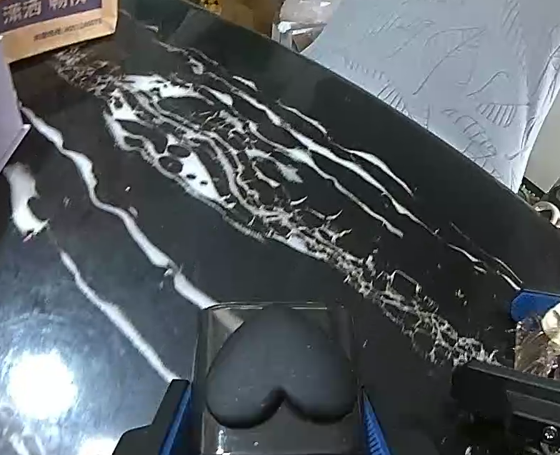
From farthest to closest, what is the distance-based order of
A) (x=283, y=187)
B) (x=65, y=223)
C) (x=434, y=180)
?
(x=434, y=180), (x=283, y=187), (x=65, y=223)

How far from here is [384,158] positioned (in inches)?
9.10

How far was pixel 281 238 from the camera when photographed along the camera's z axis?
18.1 centimetres

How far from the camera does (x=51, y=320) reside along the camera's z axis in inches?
5.54

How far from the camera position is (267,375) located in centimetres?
9.5

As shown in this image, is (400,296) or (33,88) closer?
(400,296)

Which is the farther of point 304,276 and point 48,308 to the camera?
point 304,276

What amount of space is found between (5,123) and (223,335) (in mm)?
161

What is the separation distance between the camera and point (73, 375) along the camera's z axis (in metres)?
0.13

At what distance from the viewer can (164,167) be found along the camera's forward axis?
199 mm

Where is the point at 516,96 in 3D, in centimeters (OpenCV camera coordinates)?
(38.5, -22.6, 62.7)

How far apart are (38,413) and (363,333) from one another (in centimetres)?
12.0

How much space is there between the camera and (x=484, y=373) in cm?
12.0

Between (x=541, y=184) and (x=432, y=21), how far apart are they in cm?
107.6

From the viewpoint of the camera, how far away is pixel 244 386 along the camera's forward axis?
0.09 metres

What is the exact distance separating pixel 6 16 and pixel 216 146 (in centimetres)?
17.3

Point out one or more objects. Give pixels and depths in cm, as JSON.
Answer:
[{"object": "black marble table", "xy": [202, 196], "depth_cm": 19.0}, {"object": "pale cloth", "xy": [459, 18], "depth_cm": 62.9}]

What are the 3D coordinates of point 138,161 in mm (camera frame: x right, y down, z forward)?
(-66, -32, 199)
